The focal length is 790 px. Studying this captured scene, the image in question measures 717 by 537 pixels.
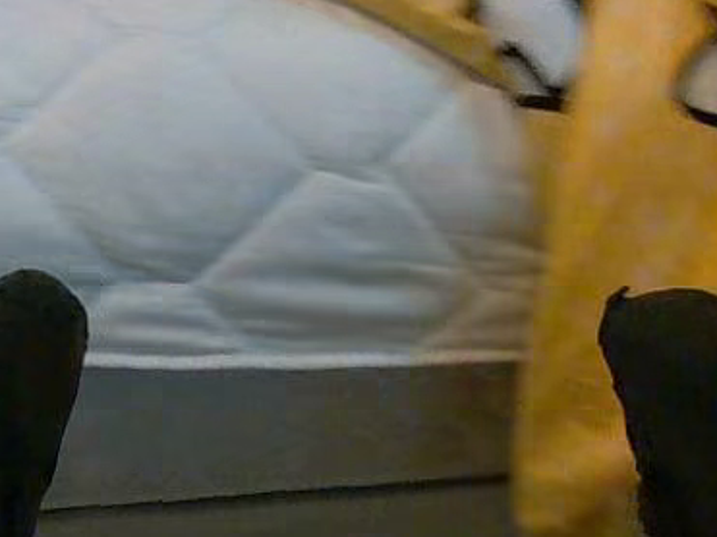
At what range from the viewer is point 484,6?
14.78 inches

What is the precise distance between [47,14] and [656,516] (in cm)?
37.9

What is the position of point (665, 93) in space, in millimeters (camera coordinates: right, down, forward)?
(135, -77, 355)

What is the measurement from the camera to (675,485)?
88 mm

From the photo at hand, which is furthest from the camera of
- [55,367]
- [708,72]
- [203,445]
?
[203,445]

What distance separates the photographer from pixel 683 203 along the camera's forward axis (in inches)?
13.93

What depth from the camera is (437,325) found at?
402 mm

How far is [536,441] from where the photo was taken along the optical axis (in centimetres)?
40.6

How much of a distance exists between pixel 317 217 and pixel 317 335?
0.06 meters

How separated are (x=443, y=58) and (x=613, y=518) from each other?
24.1 cm

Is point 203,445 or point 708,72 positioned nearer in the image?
point 708,72

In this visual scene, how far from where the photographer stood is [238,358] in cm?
39.2

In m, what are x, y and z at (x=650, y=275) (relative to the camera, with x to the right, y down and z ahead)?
(0.128, 0.003, 0.359)

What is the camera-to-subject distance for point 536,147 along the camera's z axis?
0.38m

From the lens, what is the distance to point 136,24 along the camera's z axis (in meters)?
0.38

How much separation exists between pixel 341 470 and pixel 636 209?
10.53 inches

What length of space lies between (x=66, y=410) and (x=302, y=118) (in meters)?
0.29

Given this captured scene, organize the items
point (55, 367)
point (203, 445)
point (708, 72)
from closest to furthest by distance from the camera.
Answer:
point (55, 367), point (708, 72), point (203, 445)

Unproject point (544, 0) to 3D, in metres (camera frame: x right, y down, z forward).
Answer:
(0.086, -0.125, 0.370)

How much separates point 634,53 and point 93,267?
0.876 ft

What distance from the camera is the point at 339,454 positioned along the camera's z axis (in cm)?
50.5

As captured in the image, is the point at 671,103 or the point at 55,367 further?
the point at 671,103
